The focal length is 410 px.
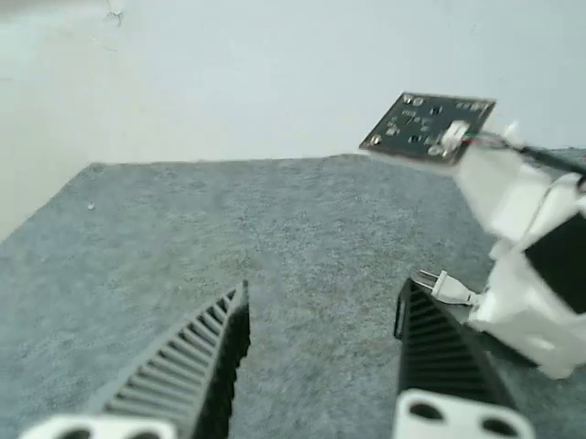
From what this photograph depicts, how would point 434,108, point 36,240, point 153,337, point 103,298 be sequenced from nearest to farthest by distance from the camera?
point 434,108
point 153,337
point 103,298
point 36,240

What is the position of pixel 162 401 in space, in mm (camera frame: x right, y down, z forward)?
(-25, 35, 80)

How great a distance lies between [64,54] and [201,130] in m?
0.186

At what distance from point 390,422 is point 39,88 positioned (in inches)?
22.41

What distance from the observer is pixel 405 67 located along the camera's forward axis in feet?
1.399

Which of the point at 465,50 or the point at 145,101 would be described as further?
the point at 145,101

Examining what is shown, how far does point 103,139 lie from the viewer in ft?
1.867

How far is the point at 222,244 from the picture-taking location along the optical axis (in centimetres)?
39.8

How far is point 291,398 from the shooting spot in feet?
0.858

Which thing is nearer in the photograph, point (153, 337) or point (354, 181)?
point (153, 337)

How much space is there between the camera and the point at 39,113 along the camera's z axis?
1.861 feet

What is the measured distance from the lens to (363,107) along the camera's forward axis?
461 millimetres

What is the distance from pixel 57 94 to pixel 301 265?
1.370 feet

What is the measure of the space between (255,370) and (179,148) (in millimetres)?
355

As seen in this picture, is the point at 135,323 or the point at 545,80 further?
the point at 545,80

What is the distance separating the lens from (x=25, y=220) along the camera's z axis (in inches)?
19.35

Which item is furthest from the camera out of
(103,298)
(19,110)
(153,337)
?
(19,110)

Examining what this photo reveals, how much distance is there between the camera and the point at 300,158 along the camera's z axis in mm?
510

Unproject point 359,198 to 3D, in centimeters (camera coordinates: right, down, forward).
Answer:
(7.0, -2.3, 42.4)

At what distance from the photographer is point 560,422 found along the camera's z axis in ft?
0.738

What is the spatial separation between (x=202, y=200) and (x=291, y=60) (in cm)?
18.2

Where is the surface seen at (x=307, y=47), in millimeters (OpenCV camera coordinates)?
(17, -183, 436)

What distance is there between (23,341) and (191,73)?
0.323 m
